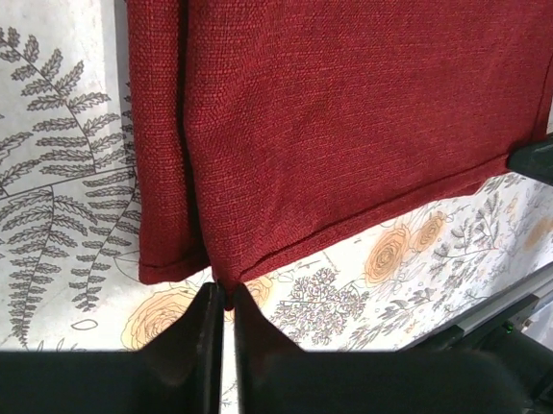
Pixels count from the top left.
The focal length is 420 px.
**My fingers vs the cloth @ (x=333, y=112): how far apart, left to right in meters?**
To line the gripper up with the cloth @ (x=333, y=112), it needs to move 0.042 meters right.

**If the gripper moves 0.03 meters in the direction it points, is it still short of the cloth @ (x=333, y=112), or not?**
yes

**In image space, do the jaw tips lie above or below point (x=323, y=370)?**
In the image, the jaw tips are above point (x=323, y=370).

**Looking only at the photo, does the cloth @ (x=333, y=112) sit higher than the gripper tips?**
Yes.

